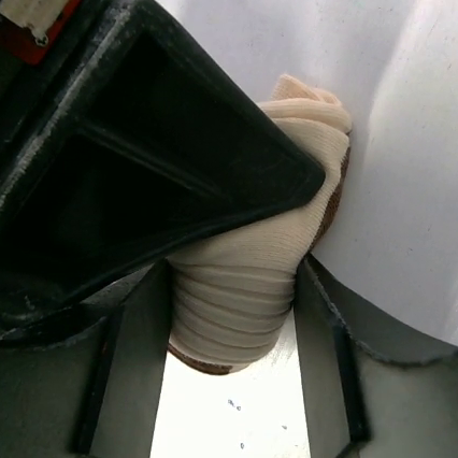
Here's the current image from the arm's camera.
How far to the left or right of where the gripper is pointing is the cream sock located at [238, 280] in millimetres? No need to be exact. It comes to 2 millimeters right.
